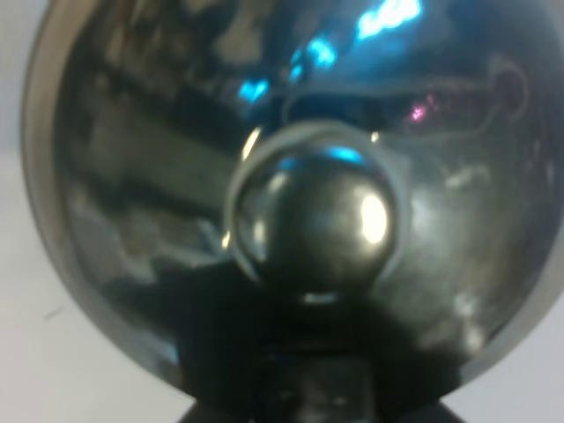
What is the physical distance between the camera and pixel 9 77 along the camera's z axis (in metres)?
0.22

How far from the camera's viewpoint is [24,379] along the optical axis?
1.038 feet

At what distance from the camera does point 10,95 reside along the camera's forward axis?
0.734 feet

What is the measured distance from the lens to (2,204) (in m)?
0.25

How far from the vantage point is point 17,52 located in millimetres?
216

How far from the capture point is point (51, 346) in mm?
316

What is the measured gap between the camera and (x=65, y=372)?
31.8 cm
